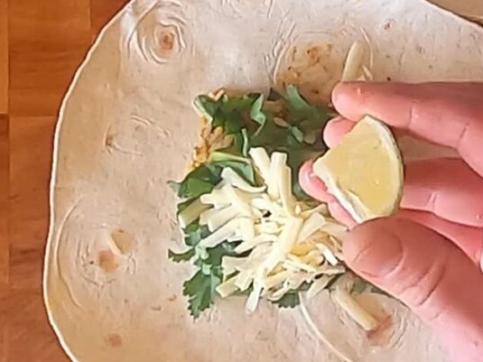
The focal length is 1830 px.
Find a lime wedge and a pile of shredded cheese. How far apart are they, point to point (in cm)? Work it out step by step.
Lime wedge: at (365, 171), depth ~ 79.2 cm
Pile of shredded cheese: at (276, 232), depth ~ 85.4 cm
Offset in the image plane ~ 4.9 cm
Depth offset = 85.4 - 79.2 = 6.2 cm
Distance = sqrt(offset in the image plane**2 + depth offset**2) = sqrt(4.9**2 + 6.2**2) = 7.9 cm
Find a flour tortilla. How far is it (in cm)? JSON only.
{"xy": [134, 215], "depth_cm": 88.3}
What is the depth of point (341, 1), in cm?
88.3
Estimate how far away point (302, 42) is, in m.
0.887
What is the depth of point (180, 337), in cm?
88.5
